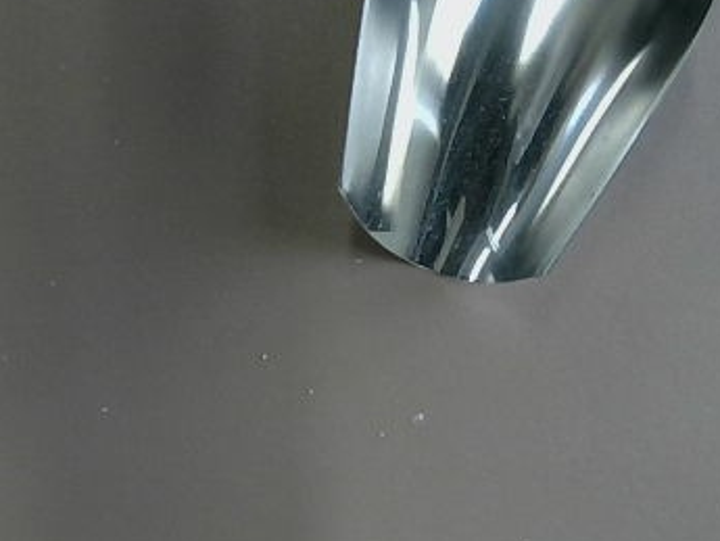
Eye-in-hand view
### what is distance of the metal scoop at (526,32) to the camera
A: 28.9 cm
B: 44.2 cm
A: 28.9 cm

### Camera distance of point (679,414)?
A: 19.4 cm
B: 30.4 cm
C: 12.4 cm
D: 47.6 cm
B: 30.4 cm

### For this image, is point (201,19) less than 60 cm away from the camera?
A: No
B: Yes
B: Yes

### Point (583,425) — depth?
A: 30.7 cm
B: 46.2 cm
A: 30.7 cm

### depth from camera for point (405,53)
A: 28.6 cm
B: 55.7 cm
A: 28.6 cm

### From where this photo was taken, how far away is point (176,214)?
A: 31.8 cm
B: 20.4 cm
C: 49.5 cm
A: 31.8 cm

